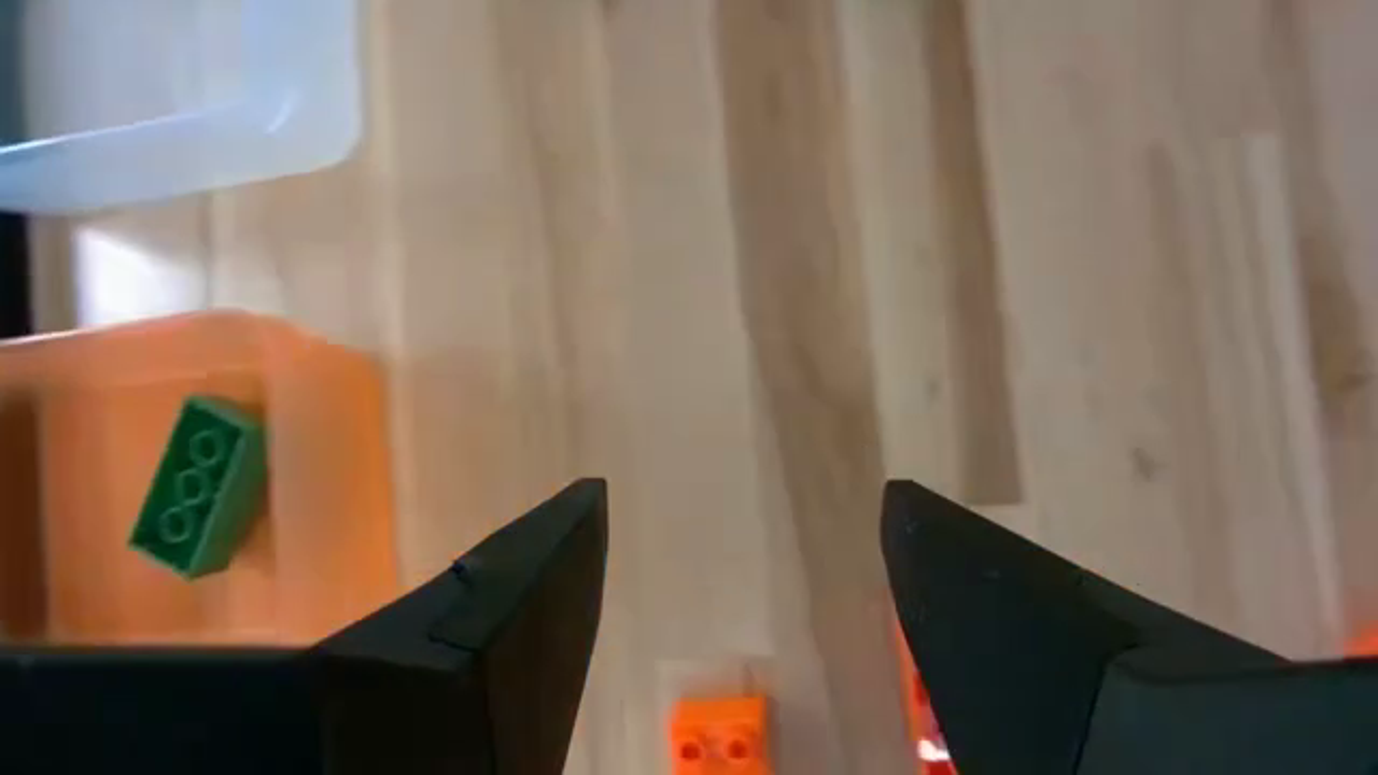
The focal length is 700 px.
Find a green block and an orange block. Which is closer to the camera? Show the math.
Green block: pixel (199, 485), depth ≈ 26.4 cm
Orange block: pixel (718, 739), depth ≈ 22.8 cm
Compare the depths: 22.8 < 26.4
Closer: orange block
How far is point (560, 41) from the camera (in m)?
0.26
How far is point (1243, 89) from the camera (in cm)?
22.1
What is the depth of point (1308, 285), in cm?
21.6
